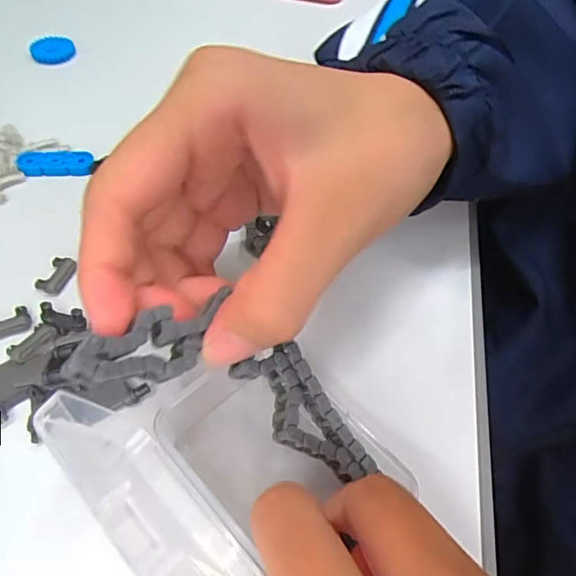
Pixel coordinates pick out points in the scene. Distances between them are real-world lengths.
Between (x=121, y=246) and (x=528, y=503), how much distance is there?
0.275m

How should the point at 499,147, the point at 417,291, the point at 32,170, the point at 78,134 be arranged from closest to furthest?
the point at 499,147
the point at 417,291
the point at 32,170
the point at 78,134

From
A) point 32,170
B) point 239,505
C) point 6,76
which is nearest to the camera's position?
point 239,505

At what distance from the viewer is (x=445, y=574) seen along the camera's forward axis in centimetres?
9.1

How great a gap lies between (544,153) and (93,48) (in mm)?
458

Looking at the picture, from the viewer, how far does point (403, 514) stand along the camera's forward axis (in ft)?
0.362

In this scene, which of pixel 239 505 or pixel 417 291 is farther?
pixel 417 291

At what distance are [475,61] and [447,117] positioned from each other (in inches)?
1.15

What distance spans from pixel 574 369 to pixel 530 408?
36 millimetres

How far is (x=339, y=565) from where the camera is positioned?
99 mm

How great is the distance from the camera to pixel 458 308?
8.78 inches

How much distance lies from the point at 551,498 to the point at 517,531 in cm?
2.8

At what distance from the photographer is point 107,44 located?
48.7 centimetres

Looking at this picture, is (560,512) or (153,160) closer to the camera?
(153,160)

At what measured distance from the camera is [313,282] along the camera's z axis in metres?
0.132

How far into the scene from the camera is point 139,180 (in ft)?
0.436

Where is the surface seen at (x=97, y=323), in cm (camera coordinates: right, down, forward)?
(-5.2, 1.0, 13.5)

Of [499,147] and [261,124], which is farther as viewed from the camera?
[499,147]

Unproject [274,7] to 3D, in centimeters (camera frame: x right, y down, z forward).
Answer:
(-1.1, -22.8, 39.9)

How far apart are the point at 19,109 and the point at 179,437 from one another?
53.4 centimetres

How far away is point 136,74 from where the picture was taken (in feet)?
1.712

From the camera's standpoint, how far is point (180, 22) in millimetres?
443

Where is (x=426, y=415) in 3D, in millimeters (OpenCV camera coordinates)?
(55, 51, 195)
